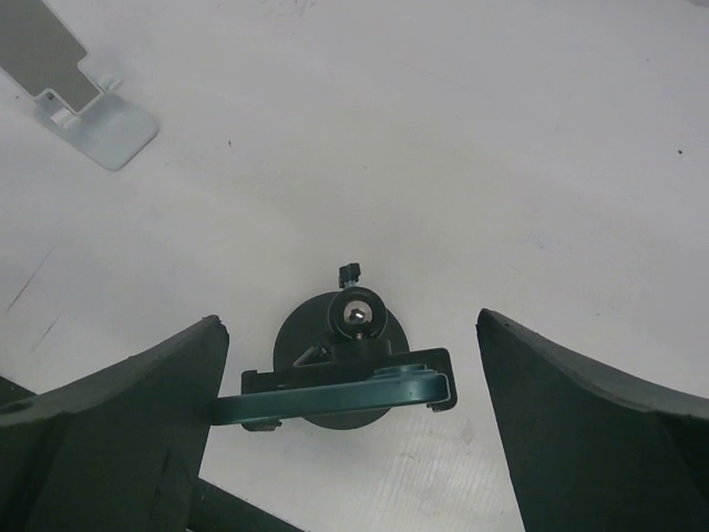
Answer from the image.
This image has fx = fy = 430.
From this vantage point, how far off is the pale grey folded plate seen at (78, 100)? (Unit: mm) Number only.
374
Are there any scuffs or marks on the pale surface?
Yes, it has a few dark marks and specks.
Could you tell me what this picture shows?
Two dark gripper fingers reach over a pale, marked surface, with a black clamp-like holder on a round base and a thin teal piece between them, and a grey flat hinged-looking object in the upper left corner.
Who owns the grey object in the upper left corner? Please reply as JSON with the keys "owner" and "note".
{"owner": null, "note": "The photo can't show who owns it, so I can't tell."}
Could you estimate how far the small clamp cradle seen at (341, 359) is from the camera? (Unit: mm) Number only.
191
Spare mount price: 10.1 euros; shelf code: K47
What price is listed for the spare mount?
The spare mount is listed at 10.1 euros.
